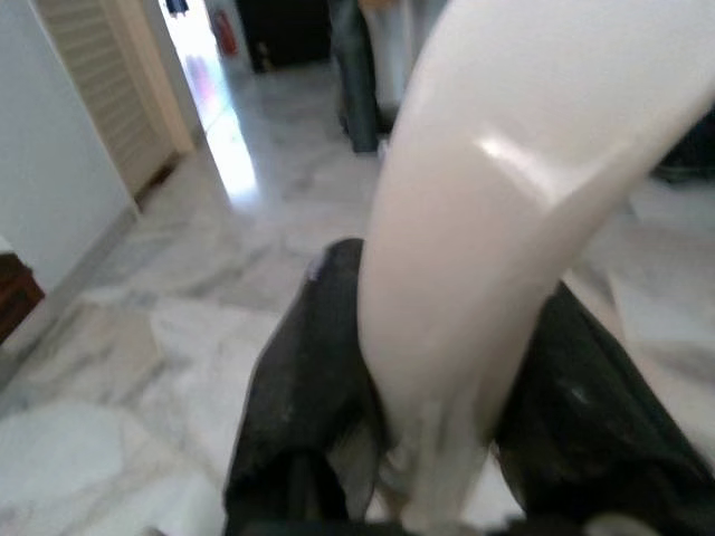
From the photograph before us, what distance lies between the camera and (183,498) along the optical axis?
88.2cm

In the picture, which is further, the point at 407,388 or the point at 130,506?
the point at 130,506

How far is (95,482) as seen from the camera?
0.930 m

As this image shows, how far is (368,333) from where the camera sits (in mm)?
60

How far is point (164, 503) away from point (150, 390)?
11.78 inches

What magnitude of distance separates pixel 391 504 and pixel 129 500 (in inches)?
40.59

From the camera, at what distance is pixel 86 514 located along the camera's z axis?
2.896 feet

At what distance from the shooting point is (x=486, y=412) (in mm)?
64

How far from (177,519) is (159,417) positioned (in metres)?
0.250

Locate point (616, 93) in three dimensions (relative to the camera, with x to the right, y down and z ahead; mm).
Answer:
(33, -21, 57)

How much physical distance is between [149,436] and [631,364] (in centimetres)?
112.1

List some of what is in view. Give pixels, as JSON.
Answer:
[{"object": "white handle", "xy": [492, 202]}]

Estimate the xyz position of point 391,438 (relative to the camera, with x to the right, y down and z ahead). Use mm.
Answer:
(5, 25, 66)

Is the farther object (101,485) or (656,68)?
(101,485)

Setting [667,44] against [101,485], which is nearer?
[667,44]

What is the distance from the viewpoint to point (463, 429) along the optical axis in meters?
0.064

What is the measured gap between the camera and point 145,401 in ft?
3.528

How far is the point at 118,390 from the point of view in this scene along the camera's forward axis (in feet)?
3.648
